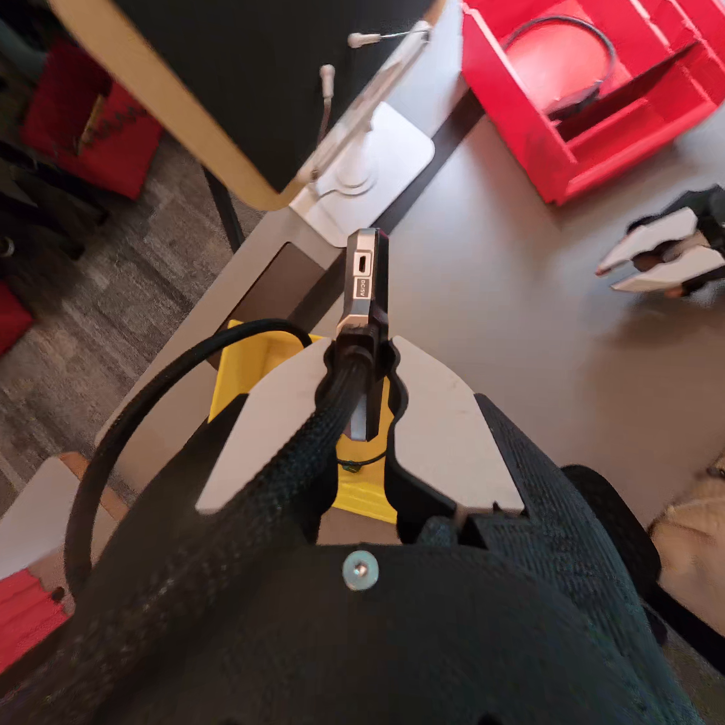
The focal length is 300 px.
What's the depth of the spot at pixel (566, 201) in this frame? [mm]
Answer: Around 454 millimeters
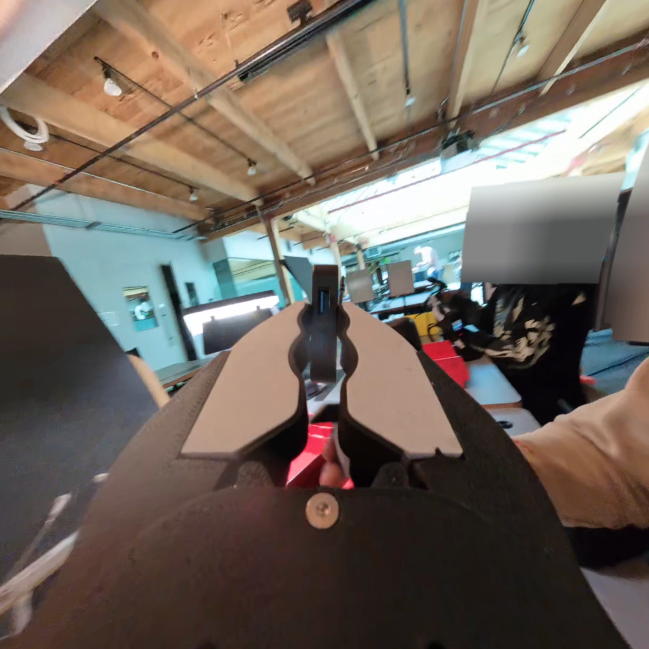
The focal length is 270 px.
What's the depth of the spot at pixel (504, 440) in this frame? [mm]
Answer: Around 67 millimeters
